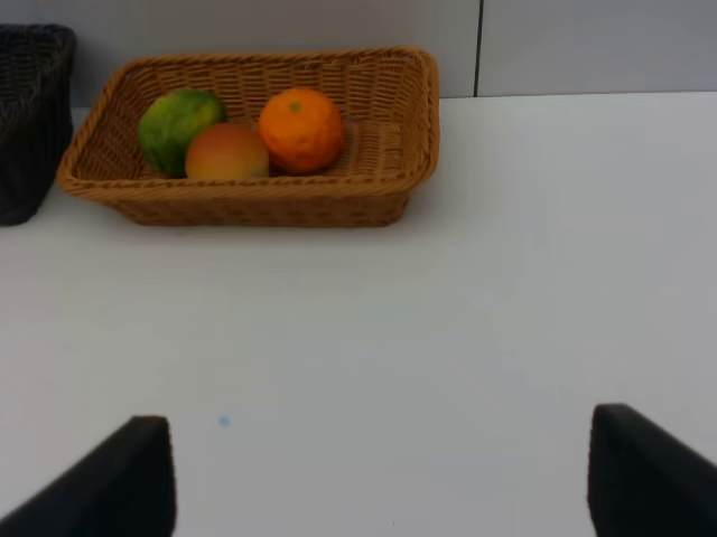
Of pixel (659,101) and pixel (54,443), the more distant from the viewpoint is pixel (659,101).
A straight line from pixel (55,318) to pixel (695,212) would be 0.496 m long.
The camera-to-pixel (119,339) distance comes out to 0.487 m.
